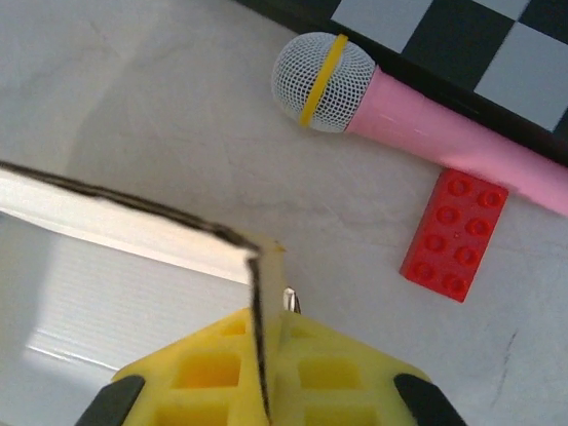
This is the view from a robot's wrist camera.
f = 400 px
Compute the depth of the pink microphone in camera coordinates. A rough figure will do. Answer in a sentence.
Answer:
The pink microphone has a depth from the camera of 20 centimeters.
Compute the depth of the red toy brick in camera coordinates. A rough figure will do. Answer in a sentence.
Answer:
The red toy brick has a depth from the camera of 21 centimeters.
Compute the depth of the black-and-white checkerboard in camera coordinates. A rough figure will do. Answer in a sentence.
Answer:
The black-and-white checkerboard has a depth from the camera of 19 centimeters.
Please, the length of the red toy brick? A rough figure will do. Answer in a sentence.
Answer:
The longest visible dimension of the red toy brick is 6 centimeters.
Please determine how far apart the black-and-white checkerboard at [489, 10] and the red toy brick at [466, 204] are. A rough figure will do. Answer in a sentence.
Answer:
The black-and-white checkerboard at [489, 10] and the red toy brick at [466, 204] sit about 10 centimeters from each other.
